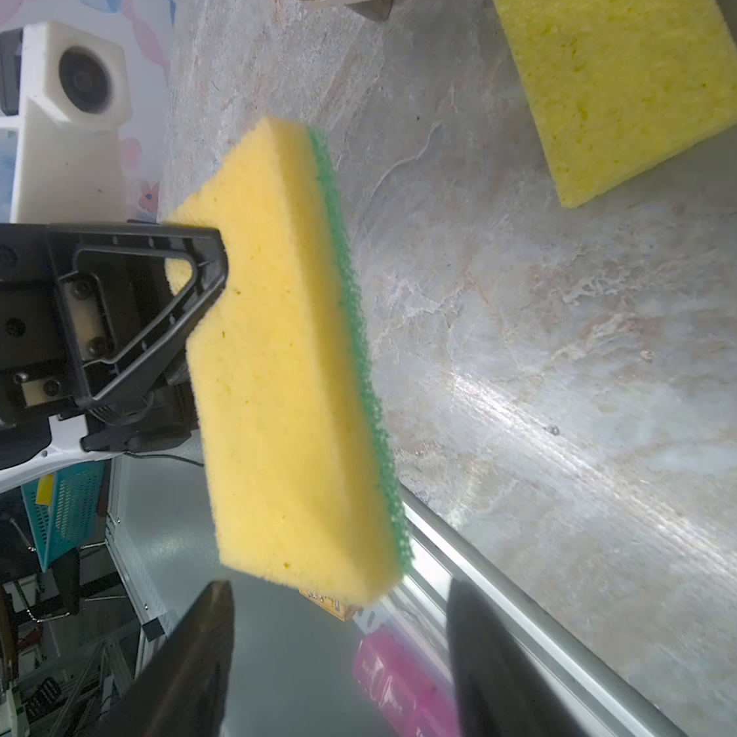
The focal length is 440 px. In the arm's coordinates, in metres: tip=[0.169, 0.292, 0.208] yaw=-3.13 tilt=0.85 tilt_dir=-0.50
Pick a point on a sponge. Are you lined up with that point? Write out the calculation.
Sponge: pixel (632, 71)
Spot straight below the gripper: (415, 561)
Gap right in the image ≈ 0.007 m
Gap up in the image ≈ 0.163 m
Image right, in the arm's axes = (cos(yaw), sin(yaw)) = (cos(-3.13), sin(-3.13)) = (-1.000, -0.012)
Image up, in the arm's axes = (-sin(yaw), cos(yaw)) = (0.012, -1.000)
Move = gap right × image right + gap up × image up = 0.007 × (-1.000, -0.012) + 0.163 × (0.012, -1.000) = (-0.005, -0.163) m
New position = tip + move = (0.169, 0.292) + (-0.005, -0.163) = (0.164, 0.129) m
Length of the move = √((-0.005)² + (-0.163)²) = 0.163 m
Lined up (within 0.02 m)? 0.163 ≥ 0.02, so no
